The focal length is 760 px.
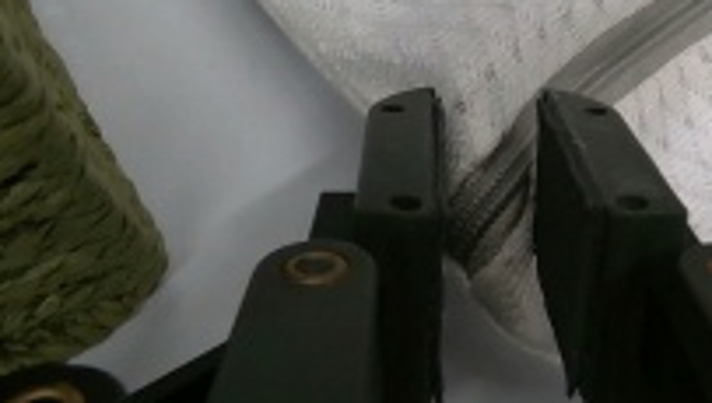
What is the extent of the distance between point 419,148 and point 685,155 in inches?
1.86

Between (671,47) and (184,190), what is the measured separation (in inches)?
3.27

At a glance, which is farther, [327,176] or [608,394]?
[327,176]

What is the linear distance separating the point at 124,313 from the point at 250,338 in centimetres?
5.9

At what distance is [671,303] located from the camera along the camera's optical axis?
0.233 feet

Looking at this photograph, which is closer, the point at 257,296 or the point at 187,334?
the point at 257,296

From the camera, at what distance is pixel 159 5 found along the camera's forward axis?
0.143m

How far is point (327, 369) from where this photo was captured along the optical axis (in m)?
0.063

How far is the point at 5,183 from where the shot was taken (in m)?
0.078

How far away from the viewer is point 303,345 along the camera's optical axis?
0.065 metres

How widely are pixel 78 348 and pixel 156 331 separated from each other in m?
0.011

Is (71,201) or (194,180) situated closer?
(71,201)

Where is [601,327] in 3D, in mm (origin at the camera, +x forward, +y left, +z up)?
(79, -26, -13)

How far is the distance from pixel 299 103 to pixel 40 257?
2.14 inches

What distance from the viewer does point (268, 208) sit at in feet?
0.420

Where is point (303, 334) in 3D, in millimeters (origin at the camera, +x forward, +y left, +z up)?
(66, 4, -11)

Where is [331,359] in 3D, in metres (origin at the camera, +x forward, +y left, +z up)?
(0.064, 0.002, -0.013)

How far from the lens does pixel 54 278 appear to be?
10.1 centimetres

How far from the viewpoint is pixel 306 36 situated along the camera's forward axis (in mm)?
120

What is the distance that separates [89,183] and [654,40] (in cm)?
8.5

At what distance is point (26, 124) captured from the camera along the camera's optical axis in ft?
0.234
